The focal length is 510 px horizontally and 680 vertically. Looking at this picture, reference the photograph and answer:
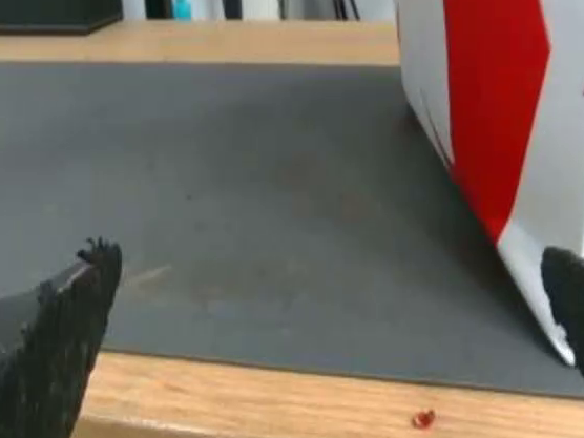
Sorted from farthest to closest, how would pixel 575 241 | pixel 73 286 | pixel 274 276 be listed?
1. pixel 274 276
2. pixel 575 241
3. pixel 73 286

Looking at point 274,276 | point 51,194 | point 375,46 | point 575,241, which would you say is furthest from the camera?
point 375,46

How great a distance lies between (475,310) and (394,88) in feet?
0.981

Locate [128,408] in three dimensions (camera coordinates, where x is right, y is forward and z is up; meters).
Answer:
(-0.059, 0.183, -0.052)

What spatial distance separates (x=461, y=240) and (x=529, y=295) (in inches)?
2.52

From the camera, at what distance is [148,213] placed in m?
0.301

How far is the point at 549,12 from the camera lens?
0.582 feet

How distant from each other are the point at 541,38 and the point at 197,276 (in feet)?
0.538

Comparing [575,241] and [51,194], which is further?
[51,194]

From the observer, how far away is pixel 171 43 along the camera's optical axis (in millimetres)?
675

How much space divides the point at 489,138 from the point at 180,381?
147 mm

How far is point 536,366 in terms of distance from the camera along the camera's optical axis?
0.633 feet

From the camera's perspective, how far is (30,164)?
0.374 meters

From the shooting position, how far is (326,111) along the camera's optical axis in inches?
17.31

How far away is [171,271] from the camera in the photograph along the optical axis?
25.2 centimetres

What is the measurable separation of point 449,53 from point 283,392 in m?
0.139

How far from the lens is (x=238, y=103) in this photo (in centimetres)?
46.3

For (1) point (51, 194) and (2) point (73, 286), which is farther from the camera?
(1) point (51, 194)

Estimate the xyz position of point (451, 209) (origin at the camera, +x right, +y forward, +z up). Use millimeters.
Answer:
(92, 294, 4)

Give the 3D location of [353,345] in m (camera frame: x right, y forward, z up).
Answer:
(0.025, 0.206, -0.038)

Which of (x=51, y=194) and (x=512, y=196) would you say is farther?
(x=51, y=194)

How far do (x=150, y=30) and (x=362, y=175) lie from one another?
509 mm

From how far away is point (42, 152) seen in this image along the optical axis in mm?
388
